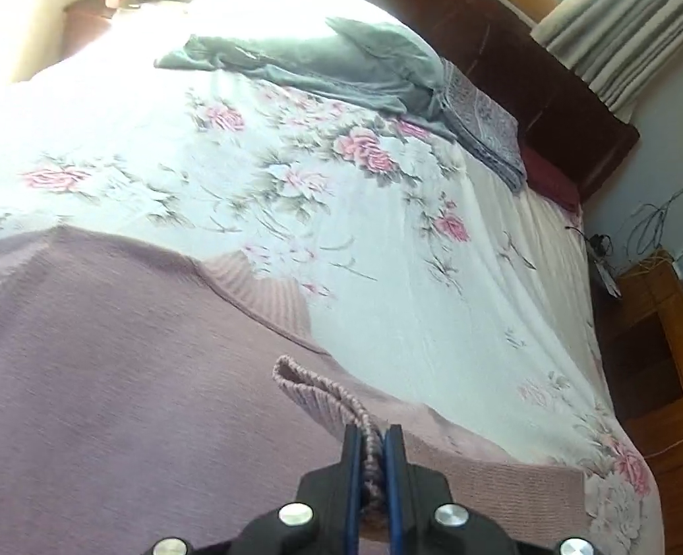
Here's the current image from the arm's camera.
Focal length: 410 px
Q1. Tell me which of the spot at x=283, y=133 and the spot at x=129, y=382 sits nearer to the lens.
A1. spot at x=129, y=382

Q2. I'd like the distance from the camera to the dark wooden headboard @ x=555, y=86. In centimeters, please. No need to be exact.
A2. 133

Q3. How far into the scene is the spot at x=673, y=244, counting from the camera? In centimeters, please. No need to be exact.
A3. 175

